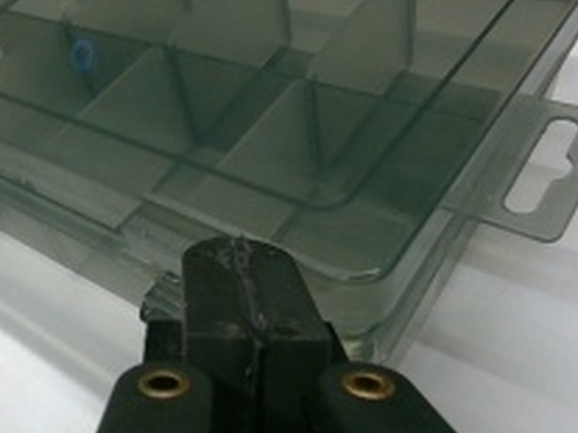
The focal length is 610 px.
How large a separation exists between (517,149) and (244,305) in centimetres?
8.8

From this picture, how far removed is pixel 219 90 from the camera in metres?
0.186

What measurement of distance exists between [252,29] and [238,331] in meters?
0.166

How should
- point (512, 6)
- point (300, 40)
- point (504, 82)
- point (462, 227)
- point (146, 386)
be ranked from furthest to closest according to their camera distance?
point (300, 40)
point (512, 6)
point (504, 82)
point (462, 227)
point (146, 386)

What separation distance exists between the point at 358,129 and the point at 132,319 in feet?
0.265

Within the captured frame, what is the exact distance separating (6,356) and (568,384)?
0.144m

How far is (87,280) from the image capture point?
0.178m

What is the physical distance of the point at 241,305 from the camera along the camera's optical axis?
8.2 cm

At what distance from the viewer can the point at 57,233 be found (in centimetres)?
15.9

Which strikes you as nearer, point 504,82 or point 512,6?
point 504,82

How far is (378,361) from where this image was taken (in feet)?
0.320

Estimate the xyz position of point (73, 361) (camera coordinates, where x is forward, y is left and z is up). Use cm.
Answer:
(15.9, 6.0, -4.0)

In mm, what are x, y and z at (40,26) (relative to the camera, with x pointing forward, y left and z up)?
(207, 88, 68)

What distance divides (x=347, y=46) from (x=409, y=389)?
128 millimetres

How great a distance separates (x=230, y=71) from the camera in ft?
0.579

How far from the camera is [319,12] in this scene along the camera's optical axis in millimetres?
230

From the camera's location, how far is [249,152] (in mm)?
151

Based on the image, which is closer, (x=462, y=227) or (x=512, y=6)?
(x=462, y=227)

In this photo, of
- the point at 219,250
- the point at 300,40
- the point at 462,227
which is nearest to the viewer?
the point at 219,250

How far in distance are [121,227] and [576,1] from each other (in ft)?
0.419

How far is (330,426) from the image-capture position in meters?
0.068

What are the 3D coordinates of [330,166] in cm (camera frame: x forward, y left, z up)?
(18.0, -1.1, 1.4)

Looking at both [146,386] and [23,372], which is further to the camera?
[23,372]
